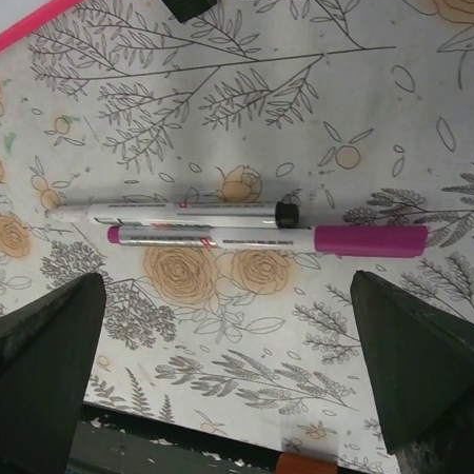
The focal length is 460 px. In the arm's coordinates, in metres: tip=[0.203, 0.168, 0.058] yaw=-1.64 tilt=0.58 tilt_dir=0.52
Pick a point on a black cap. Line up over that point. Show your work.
Black cap: at (285, 211)
Where the gripper would land: (266, 230)
Offset right in the image: about 0.007 m
Offset up in the image: about 0.009 m
Image right, in the arm's axes = (cos(yaw), sin(yaw)) = (cos(-1.64), sin(-1.64)) = (-0.069, -0.998)
Image up, in the arm's axes = (-sin(yaw), cos(yaw)) = (0.998, -0.069)
Move = offset right * image right + offset up * image up = 0.007 * (-0.069, -0.998) + 0.009 * (0.998, -0.069) = (0.008, -0.008) m
New position = tip + move = (0.203, 0.168) + (0.008, -0.008) = (0.211, 0.160) m
Distance to move = sqrt(0.008^2 + (-0.008)^2) = 0.011 m
Lined up to begin with (within 0.02 m)? 0.011 < 0.02, so yes
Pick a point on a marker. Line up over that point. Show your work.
Marker: at (344, 240)
Where the gripper would land: (266, 230)
Offset right in the image: about 0.031 m
Offset up in the image: about 0.000 m
Image right, in the arm's axes = (cos(yaw), sin(yaw)) = (cos(-1.64), sin(-1.64)) = (-0.069, -0.998)
Image up, in the arm's axes = (-sin(yaw), cos(yaw)) = (0.998, -0.069)
Move = offset right * image right + offset up * image up = 0.031 * (-0.069, -0.998) + 0.000 * (0.998, -0.069) = (-0.002, -0.031) m
New position = tip + move = (0.203, 0.168) + (-0.002, -0.031) = (0.201, 0.137) m
Distance to move = sqrt((-0.002)^2 + (-0.031)^2) = 0.031 m
Lined up to begin with (within 0.02 m)? 0.031 >= 0.02, so no
